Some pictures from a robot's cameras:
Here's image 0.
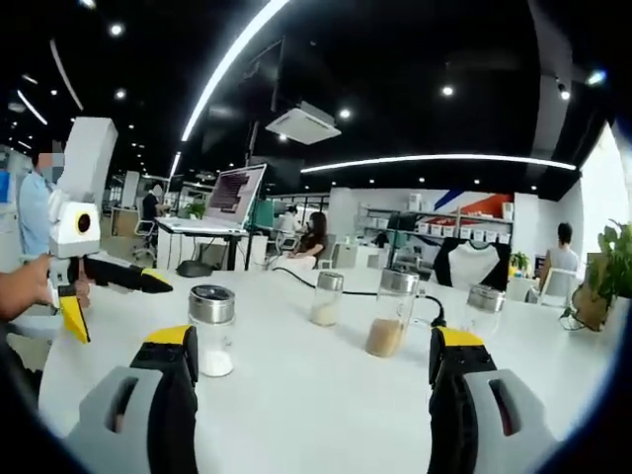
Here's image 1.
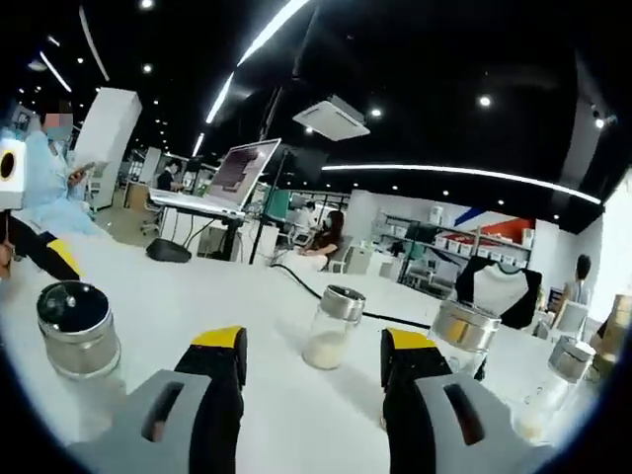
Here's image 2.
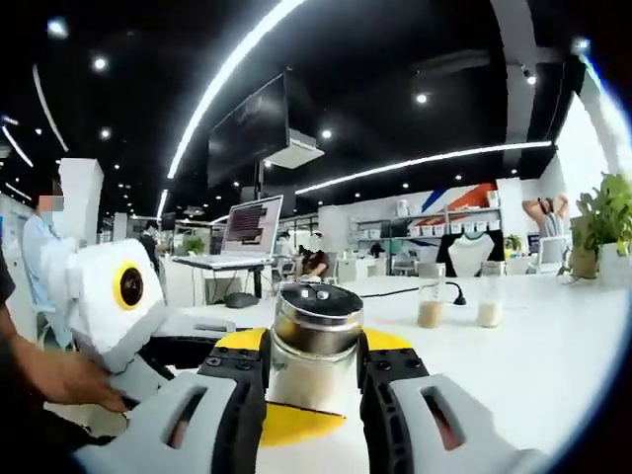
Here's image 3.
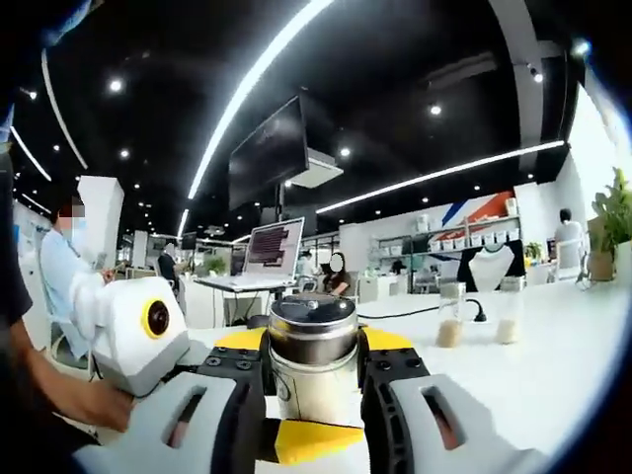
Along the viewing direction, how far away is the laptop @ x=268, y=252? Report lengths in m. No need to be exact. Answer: 0.9 m
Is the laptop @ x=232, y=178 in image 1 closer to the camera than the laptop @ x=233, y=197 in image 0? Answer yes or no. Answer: yes
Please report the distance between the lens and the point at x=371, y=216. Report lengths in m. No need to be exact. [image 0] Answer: 5.5 m
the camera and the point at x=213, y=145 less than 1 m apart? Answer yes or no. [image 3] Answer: no
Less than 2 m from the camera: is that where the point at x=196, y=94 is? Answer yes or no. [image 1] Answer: no
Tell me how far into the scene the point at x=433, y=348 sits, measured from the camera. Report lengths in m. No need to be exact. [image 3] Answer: 0.3 m
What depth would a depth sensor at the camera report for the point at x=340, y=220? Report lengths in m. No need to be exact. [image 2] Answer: 5.8 m
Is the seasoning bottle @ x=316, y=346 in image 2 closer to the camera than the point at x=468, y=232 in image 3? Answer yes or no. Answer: yes
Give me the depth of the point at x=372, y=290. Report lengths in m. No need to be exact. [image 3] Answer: 3.3 m
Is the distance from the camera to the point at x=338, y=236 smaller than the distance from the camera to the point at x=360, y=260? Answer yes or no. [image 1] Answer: yes
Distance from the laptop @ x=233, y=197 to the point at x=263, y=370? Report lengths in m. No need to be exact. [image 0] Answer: 0.7 m
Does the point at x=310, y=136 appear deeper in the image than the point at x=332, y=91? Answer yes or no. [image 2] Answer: yes
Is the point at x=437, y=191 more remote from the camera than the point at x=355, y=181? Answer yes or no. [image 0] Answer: no
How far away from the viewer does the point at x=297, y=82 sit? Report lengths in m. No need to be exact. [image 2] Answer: 2.1 m
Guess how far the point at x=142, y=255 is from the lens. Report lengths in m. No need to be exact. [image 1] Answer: 0.3 m
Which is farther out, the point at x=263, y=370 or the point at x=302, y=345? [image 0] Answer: the point at x=302, y=345
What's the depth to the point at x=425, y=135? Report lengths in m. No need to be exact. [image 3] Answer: 2.7 m
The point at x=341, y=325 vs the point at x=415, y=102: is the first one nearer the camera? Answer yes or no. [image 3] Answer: yes
